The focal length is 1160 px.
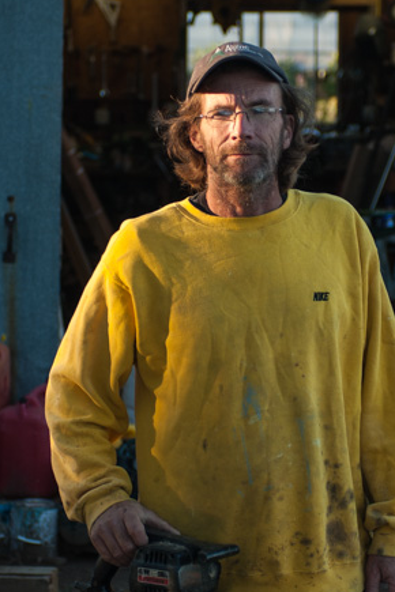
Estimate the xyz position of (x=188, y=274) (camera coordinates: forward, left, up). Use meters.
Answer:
(2.45, 0.02, 0.05)

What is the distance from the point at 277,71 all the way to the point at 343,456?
85 centimetres

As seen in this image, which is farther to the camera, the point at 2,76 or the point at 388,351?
the point at 2,76

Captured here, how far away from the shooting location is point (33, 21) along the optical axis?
18.8 ft

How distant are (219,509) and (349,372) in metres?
0.42

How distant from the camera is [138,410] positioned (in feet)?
8.23

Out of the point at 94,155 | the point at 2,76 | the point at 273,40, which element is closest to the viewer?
the point at 2,76

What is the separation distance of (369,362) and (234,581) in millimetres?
568

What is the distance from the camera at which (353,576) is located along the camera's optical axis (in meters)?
2.48

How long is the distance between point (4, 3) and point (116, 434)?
3.68 metres

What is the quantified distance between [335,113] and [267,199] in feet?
37.6

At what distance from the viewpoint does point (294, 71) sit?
14.5m

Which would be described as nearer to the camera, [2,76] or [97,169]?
[2,76]

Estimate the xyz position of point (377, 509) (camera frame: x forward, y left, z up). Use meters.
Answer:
(2.52, -0.40, -0.47)

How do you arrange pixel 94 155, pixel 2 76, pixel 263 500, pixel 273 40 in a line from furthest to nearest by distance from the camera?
pixel 273 40 > pixel 94 155 > pixel 2 76 > pixel 263 500

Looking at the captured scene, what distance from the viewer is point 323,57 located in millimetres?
14399

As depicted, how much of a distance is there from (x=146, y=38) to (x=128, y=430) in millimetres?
11214

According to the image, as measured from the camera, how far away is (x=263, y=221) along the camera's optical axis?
2495 millimetres

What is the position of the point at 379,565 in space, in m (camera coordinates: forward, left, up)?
(2.50, -0.40, -0.59)

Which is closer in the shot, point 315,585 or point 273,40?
point 315,585

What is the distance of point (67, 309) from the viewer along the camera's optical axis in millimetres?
10222

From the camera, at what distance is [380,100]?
41.8 feet

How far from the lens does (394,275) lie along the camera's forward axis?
27.7ft
